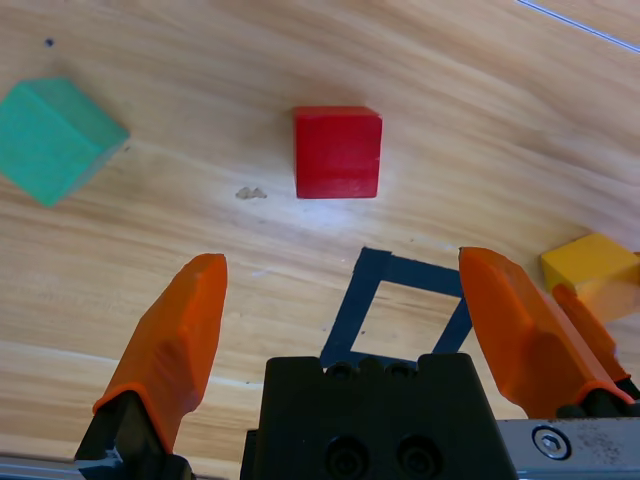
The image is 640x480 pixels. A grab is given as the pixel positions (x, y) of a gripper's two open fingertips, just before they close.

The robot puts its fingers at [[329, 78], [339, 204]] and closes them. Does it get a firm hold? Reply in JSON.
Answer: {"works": true}

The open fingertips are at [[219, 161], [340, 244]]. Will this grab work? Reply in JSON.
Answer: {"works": false, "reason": "slips"}

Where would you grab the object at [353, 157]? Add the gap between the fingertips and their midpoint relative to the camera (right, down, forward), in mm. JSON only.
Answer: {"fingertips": [[272, 145], [386, 145]], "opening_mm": 62, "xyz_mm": [6, -53, 212]}

